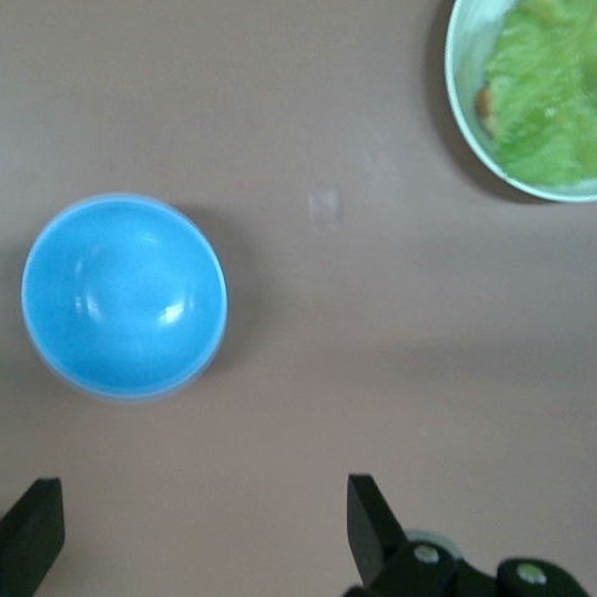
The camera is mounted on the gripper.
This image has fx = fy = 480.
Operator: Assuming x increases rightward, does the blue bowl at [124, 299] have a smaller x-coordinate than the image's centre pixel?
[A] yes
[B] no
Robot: A
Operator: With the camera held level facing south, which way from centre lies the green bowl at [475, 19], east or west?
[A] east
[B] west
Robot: B
